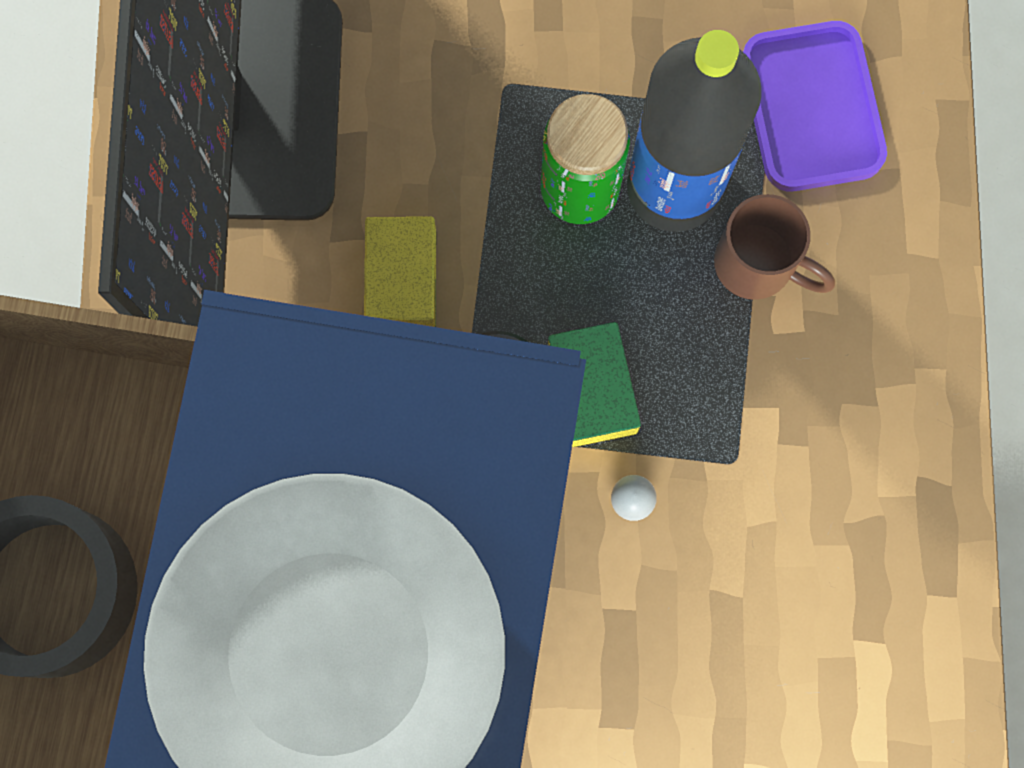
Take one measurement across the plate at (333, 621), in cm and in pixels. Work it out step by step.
True size ~ 17.1 cm
Opposite edges: (149, 621), (501, 621)
Size in the image = 501 - 149 = 352 px
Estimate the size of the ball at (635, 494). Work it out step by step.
True size ~ 3.9 cm
Opposite edges: (617, 513), (649, 481)
Size in the image = sqrt((649 - 617)**2 + (513 - 481)**2) = 45 px
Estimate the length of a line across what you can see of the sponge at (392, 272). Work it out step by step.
True size ~ 6.2 cm
Opposite edges: (365, 272), (435, 272)
Size in the image = 435 - 365 = 70 px
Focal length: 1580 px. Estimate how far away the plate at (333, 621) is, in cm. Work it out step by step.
Distance from the camera = focal length * true size / size in the image = 1580 * 17.1 / 352 = 76.8 cm
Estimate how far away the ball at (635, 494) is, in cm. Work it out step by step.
Distance from the camera = focal length * true size / size in the image = 1580 * 3.9 / 45 = 136.9 cm
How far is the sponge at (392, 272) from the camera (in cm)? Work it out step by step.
Distance from the camera = focal length * true size / size in the image = 1580 * 6.2 / 70 = 139.9 cm
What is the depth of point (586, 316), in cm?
143.3
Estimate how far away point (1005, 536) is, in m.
2.174
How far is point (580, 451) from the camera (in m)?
1.409
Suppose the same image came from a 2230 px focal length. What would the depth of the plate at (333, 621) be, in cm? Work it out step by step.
Distance from the camera = focal length * true size / size in the image = 2230 * 17.1 / 352 = 108.3 cm
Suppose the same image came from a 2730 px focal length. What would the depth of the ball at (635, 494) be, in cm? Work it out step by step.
Distance from the camera = focal length * true size / size in the image = 2730 * 3.9 / 45 = 236.6 cm
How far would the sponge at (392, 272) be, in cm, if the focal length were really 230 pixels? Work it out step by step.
Distance from the camera = focal length * true size / size in the image = 230 * 6.2 / 70 = 20.4 cm
